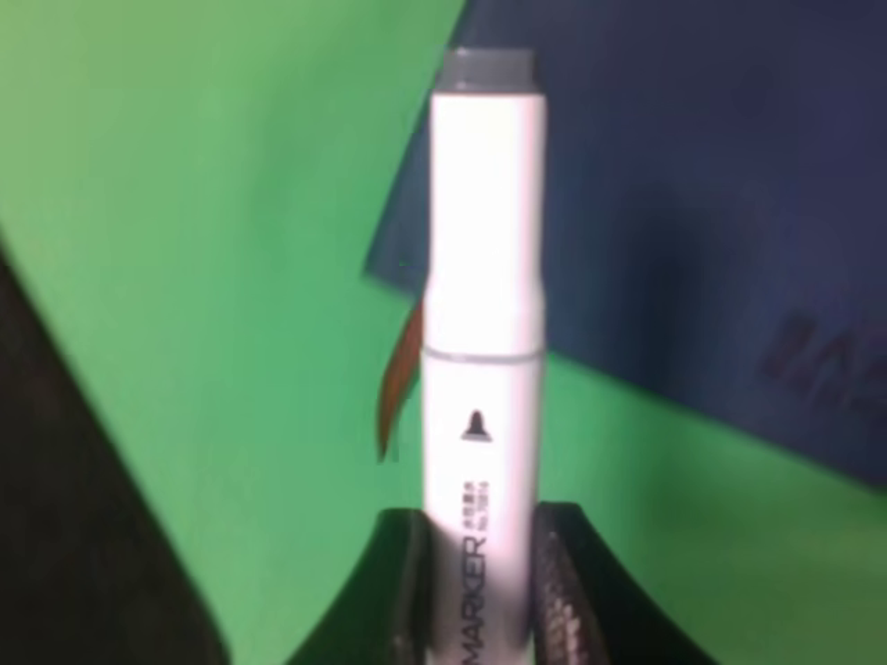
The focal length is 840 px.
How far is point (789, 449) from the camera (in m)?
0.222
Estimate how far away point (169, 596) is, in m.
0.241
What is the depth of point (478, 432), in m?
0.111
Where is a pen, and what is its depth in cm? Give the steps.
Location: (484, 319)
Opposite edges: (421, 356), (542, 358)
Size in the image = √((542 - 421)² + (358 - 356)²) = 121 px
Actual size ≈ 1.6 cm
Distance from the camera = focal length · actual size / size in the image = 840 · 1.6 / 121 = 11.1 cm
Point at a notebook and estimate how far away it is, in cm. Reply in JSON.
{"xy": [693, 166], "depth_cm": 20.8}
